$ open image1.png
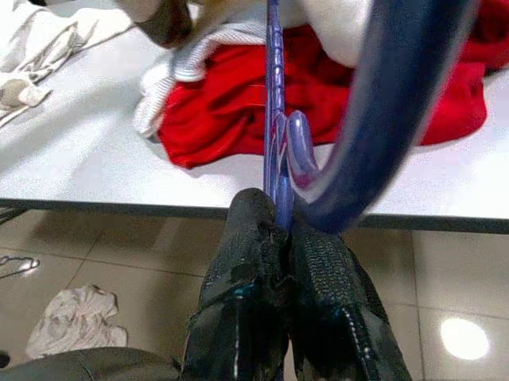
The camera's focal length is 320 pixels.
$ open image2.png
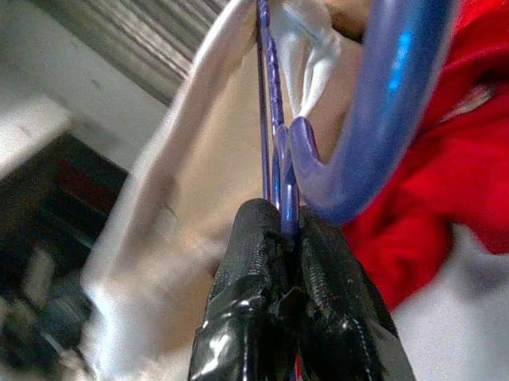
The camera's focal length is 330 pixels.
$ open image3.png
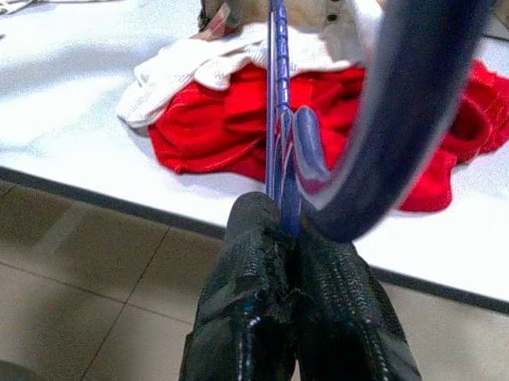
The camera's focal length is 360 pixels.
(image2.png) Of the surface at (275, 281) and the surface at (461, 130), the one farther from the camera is the surface at (461, 130).
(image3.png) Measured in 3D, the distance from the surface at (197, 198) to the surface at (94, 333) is 0.750 m.
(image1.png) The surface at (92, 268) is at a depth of 1.074 m.
